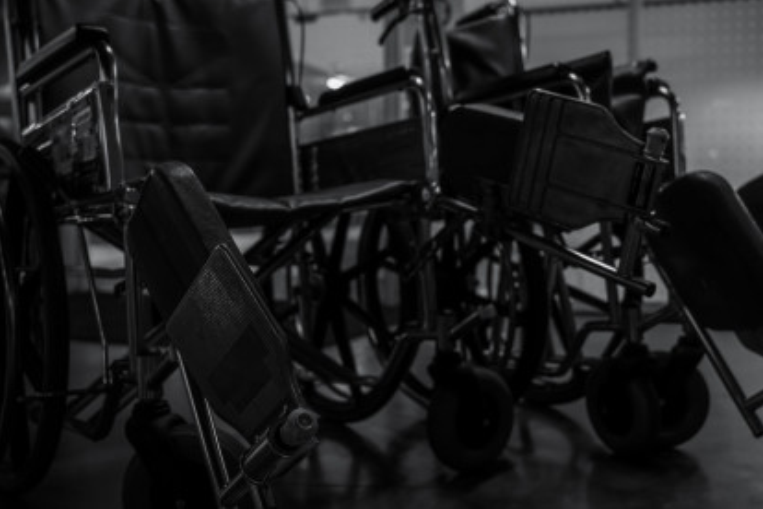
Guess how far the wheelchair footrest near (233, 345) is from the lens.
approximately 197.5cm

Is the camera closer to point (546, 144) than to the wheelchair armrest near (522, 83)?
yep

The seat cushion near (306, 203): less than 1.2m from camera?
nope

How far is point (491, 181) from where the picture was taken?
approximately 274.2cm

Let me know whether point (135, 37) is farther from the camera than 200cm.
yep

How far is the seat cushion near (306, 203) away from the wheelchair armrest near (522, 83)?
approximately 60.7cm

